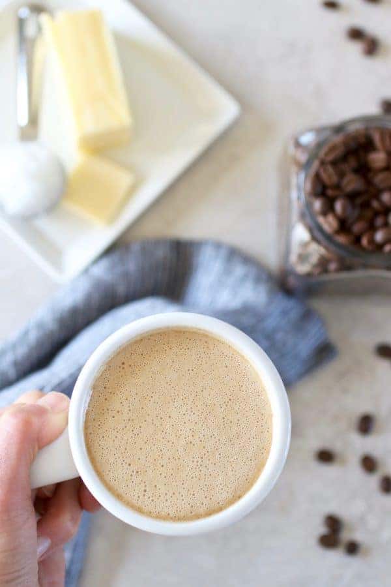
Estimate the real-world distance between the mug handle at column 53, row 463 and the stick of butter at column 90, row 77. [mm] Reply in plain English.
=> My estimate is 251 millimeters.
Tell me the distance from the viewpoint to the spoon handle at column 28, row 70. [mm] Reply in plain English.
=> 593 millimeters or so.
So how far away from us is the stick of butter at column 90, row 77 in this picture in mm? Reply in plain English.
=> Roughly 578 millimeters from the viewpoint.
